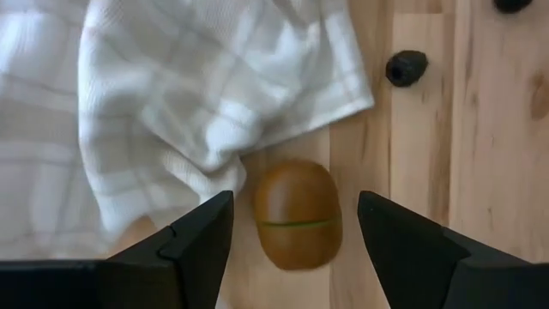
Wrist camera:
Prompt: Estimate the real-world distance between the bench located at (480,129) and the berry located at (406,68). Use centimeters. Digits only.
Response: 7.8

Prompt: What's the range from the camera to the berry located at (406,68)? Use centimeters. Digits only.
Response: 17.4

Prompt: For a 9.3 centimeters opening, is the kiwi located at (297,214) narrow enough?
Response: Yes.

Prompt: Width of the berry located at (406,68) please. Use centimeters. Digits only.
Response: 2.7

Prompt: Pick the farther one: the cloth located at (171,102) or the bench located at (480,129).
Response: bench

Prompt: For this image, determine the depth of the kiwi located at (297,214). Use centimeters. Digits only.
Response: 14.9

